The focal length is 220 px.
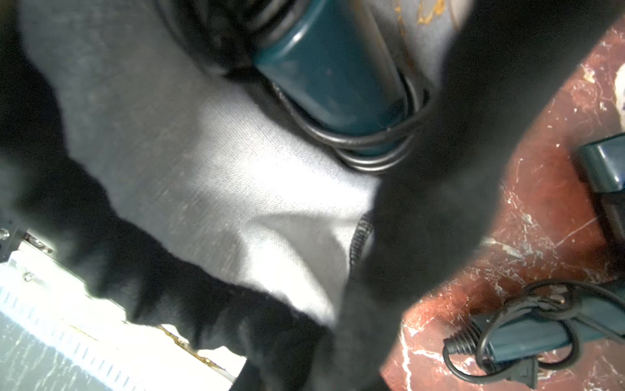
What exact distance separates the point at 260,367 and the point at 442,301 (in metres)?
0.22

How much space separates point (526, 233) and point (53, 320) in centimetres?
50.7

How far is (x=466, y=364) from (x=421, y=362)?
43 millimetres

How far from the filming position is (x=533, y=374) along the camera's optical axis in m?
0.18

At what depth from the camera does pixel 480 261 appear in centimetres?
21.2

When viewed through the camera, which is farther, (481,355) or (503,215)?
(503,215)

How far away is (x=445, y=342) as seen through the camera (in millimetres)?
196

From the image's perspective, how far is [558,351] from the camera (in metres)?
0.21

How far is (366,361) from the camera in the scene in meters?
0.07

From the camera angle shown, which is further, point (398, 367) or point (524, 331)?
point (398, 367)

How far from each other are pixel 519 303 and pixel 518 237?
0.207ft

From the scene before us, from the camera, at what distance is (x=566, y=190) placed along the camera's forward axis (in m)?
0.20

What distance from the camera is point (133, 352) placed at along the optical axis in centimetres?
24.1

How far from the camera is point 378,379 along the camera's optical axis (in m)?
0.06

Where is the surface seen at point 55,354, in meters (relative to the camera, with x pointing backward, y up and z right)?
(-0.247, -0.171, -0.284)

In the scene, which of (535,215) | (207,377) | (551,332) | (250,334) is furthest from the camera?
(207,377)

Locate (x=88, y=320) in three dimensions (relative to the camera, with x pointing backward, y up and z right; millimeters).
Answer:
(-244, -133, -244)
